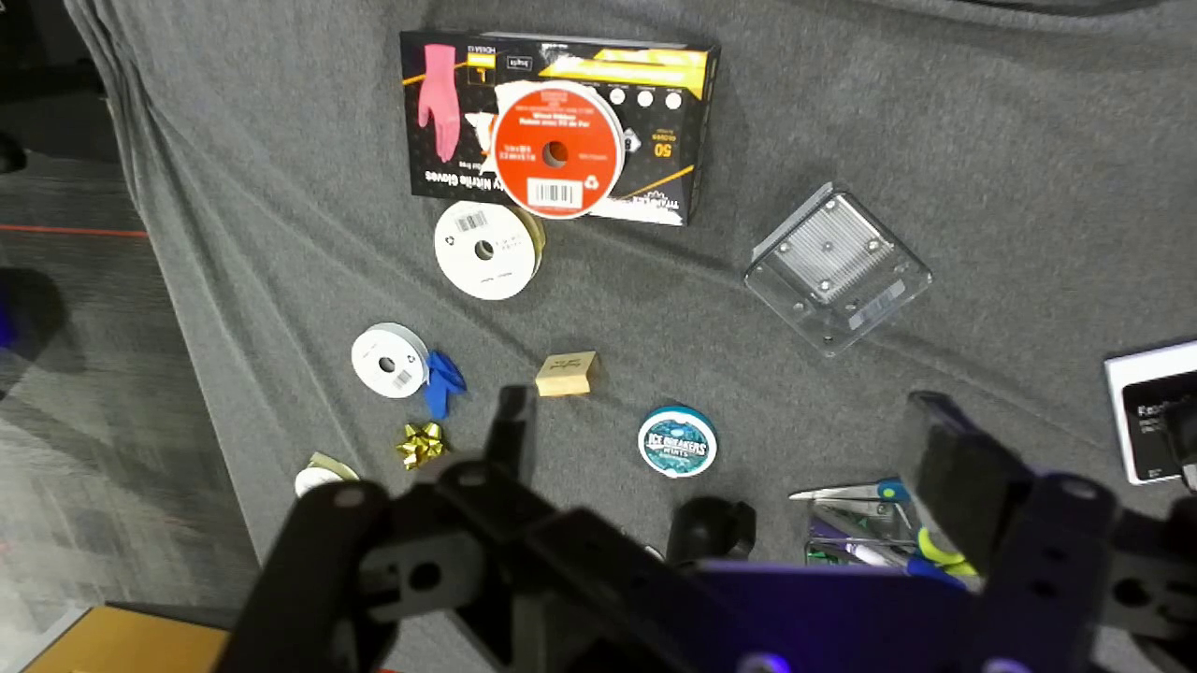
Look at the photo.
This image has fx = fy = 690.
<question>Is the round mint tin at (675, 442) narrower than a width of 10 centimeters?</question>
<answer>Yes</answer>
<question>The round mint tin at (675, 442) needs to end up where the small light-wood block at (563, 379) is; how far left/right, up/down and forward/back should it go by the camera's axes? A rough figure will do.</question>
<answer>11 centimeters left, then 7 centimeters up, then 4 centimeters back</answer>
